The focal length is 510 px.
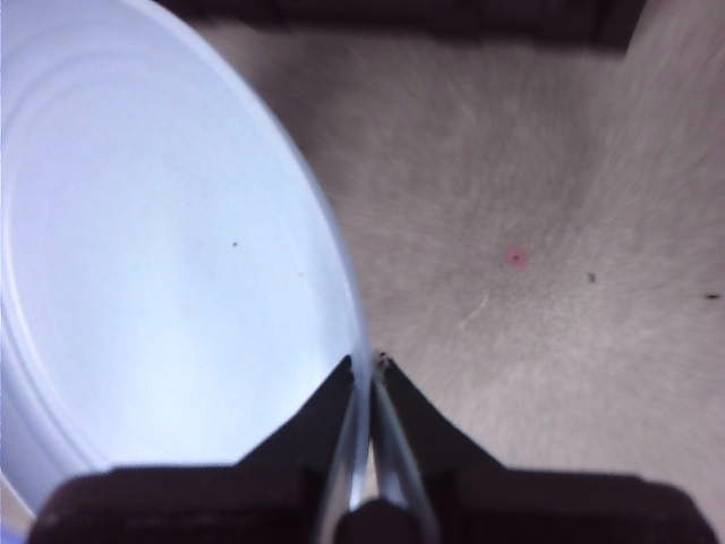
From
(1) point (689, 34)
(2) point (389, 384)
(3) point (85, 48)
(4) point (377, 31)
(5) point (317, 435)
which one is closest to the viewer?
(5) point (317, 435)

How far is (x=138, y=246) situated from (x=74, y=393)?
0.08 meters

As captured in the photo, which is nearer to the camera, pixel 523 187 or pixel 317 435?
pixel 317 435

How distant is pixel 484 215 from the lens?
26.9 cm

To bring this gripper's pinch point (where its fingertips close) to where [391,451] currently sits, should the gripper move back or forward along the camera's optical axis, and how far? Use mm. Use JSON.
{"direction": "back", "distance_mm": 37}

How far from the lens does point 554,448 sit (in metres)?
0.26

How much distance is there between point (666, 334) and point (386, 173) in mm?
162

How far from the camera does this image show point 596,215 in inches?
9.99

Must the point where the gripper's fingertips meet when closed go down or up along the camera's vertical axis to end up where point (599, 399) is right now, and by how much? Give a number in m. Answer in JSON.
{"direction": "down", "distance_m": 0.038}

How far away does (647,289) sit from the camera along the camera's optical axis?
248 mm

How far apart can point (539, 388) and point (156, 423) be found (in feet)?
0.59

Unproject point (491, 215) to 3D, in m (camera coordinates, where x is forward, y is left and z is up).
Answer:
(0.268, -0.063, 0.029)

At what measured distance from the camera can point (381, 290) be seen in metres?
0.29

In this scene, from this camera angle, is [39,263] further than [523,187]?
No

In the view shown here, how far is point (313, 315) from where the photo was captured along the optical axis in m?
0.15

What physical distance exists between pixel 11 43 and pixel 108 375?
0.12 metres

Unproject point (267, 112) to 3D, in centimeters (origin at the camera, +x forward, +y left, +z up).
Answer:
(13.1, 2.7, 4.1)

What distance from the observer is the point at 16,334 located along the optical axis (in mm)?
210

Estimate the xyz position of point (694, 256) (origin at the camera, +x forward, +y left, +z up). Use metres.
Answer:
(0.242, -0.152, 0.006)

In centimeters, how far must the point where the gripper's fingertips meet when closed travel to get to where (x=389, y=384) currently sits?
2.2

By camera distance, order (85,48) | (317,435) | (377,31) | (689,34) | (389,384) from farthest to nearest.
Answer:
(377,31) → (689,34) → (85,48) → (389,384) → (317,435)

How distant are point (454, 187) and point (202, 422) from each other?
17.0 centimetres

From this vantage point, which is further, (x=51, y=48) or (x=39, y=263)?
(x=39, y=263)

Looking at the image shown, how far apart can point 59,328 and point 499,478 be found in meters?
0.20

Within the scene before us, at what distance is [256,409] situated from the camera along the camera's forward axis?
17.0cm

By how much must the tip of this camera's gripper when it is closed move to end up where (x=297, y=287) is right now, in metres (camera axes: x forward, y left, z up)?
(0.017, 0.022, 0.021)

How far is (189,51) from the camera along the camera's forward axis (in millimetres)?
136
